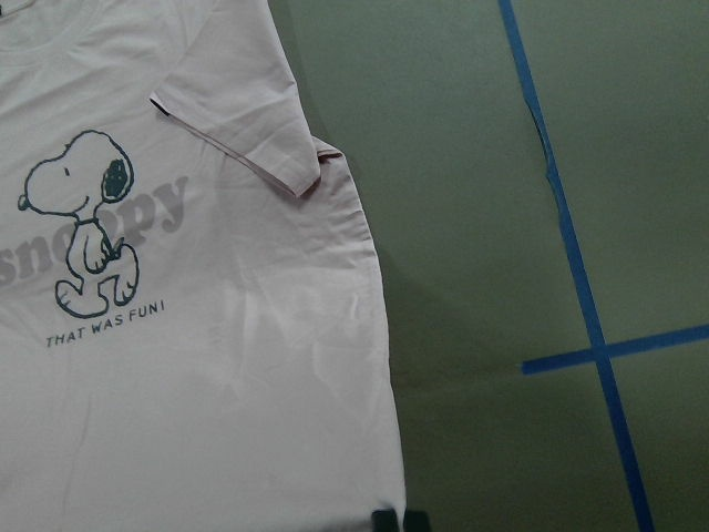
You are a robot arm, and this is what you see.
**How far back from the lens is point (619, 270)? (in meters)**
Approximately 0.383 meters.

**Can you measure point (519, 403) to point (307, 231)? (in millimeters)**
Around 205 millimeters, point to point.

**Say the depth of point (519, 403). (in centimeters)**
I'd say 38.5 centimeters.

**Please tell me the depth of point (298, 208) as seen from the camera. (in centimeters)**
Somewhere near 39.3 centimeters.

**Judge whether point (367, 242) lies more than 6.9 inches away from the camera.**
Yes.

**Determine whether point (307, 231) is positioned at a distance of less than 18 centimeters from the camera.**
No.

